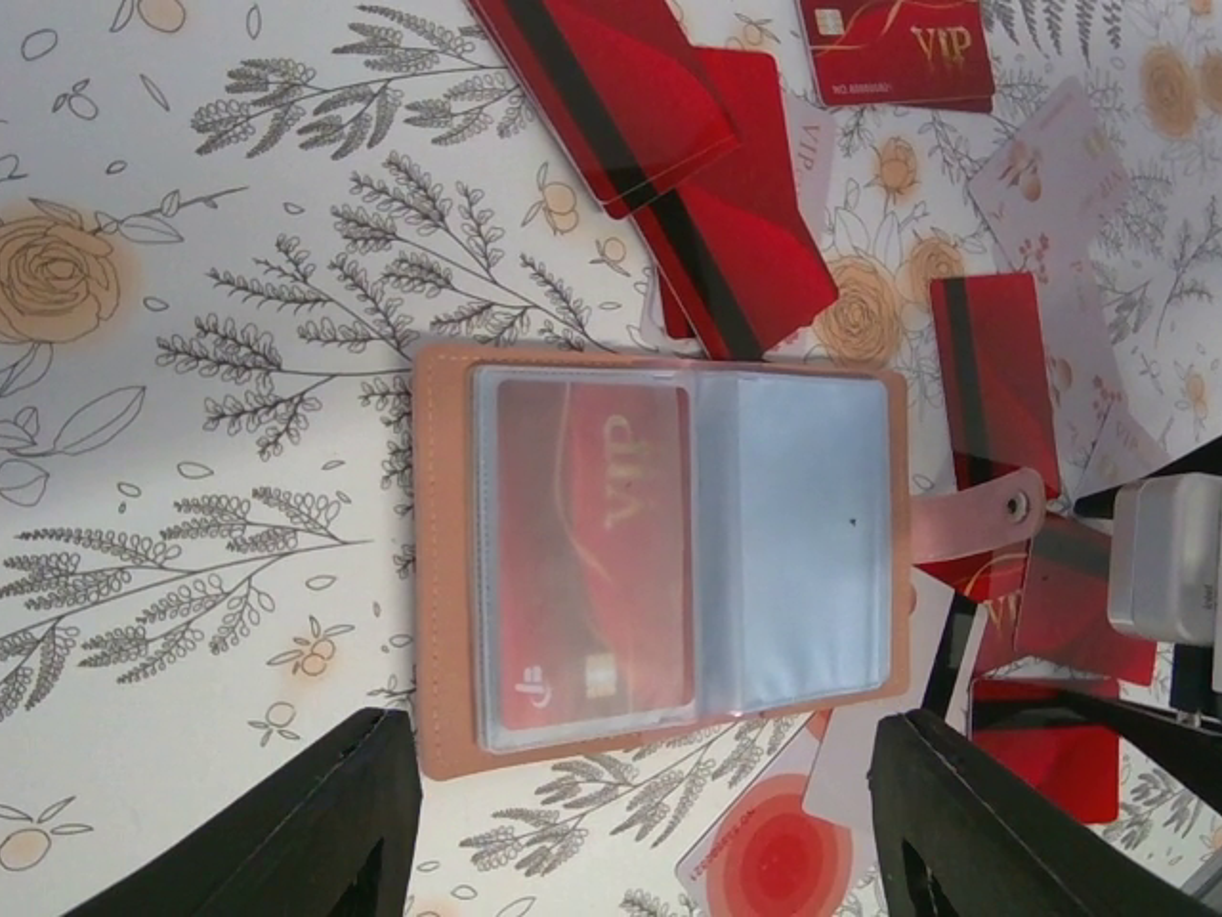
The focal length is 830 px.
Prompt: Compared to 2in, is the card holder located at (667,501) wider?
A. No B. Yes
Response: B

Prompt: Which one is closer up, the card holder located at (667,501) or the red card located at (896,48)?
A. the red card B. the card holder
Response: B

